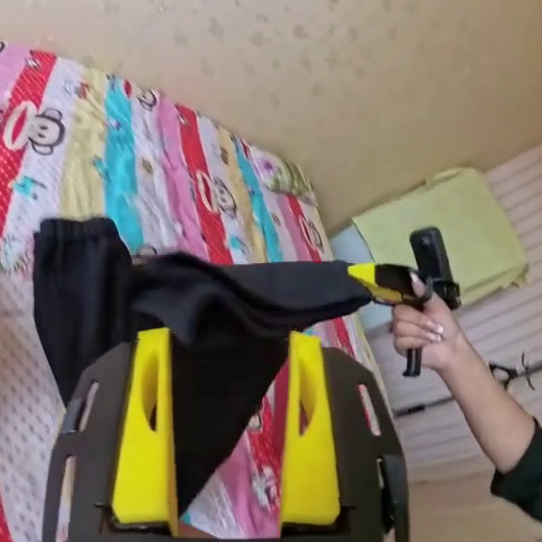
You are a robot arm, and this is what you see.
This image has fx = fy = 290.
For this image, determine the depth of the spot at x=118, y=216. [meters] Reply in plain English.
From where the picture was taken, the spot at x=118, y=216 is about 0.60 meters away.
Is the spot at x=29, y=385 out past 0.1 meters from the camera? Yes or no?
Yes.
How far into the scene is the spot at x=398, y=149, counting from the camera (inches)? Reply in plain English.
Relative to the camera, the spot at x=398, y=149 sits at a depth of 68 inches.
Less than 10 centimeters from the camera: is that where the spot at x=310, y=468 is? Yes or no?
Yes.
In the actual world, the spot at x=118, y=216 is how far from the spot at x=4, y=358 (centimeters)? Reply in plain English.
The distance of the spot at x=118, y=216 from the spot at x=4, y=358 is about 39 centimeters.
